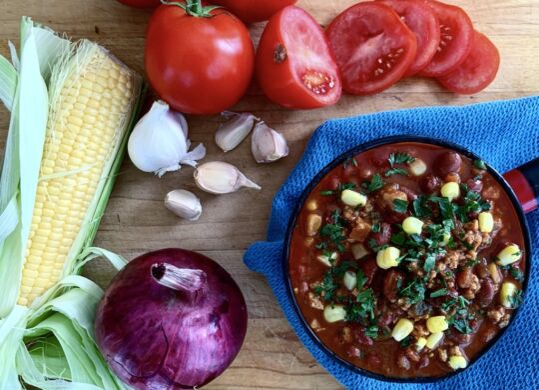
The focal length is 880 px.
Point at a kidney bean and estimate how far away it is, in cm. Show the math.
Pixel: (392, 284)
Opposite edges: (389, 301), (394, 269)
Size in the image = sqrt((394 - 389)^2 + (301 - 269)^2) = 32 px
True size ≈ 1.9 cm
Distance = focal length * true size / size in the image = 880 * 1.9 / 32 = 52.2 cm
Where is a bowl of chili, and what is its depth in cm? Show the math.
Pixel: (410, 256)
Opposite edges: (304, 326), (538, 170)
Size in the image = sqrt((538 - 304)^2 + (326 - 170)^2) = 281 px
True size ≈ 16.8 cm
Distance = focal length * true size / size in the image = 880 * 16.8 / 281 = 52.6 cm
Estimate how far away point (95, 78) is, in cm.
57.5
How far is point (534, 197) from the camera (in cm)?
53.9
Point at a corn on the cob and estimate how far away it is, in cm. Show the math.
Pixel: (76, 161)
Opposite edges: (28, 305), (106, 53)
Size in the image = sqrt((106 - 28)^2 + (305 - 53)^2) = 264 px
True size ≈ 17.3 cm
Distance = focal length * true size / size in the image = 880 * 17.3 / 264 = 57.7 cm
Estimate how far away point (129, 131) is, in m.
0.60
